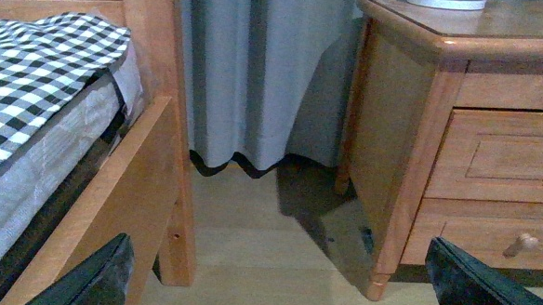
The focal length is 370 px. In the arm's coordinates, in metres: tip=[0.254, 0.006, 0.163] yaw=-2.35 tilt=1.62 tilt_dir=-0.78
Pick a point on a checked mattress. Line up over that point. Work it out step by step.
Checked mattress: at (13, 74)
Spot straight below the gripper: below the picture
Offset right in the picture ≈ -0.188 m
Offset up in the picture ≈ 0.207 m
Picture right, in the arm's axes = (cos(yaw), sin(yaw)) = (cos(-2.35), sin(-2.35)) = (-0.703, -0.711)
Picture up, in the arm's axes = (-sin(yaw), cos(yaw)) = (0.711, -0.703)
Move = offset right × picture right + offset up × picture up = -0.188 × (-0.703, -0.711) + 0.207 × (0.711, -0.703) = (0.279, -0.012) m
Goal = tip + move = (0.254, 0.006) + (0.279, -0.012) = (0.533, -0.006) m
Length of the move = √(0.279² + (-0.012)²) = 0.279 m
Lined up to begin with (within 0.02 m)? 0.279 ≥ 0.02, so no
